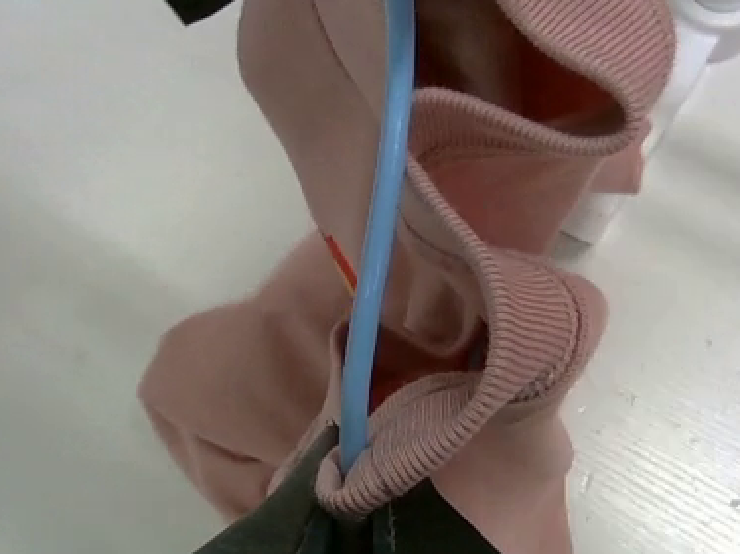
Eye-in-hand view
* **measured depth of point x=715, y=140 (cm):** 45.3
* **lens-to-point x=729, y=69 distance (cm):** 47.5
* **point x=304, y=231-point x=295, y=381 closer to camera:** point x=295, y=381
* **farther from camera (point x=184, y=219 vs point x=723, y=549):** point x=184, y=219
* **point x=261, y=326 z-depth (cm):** 40.2
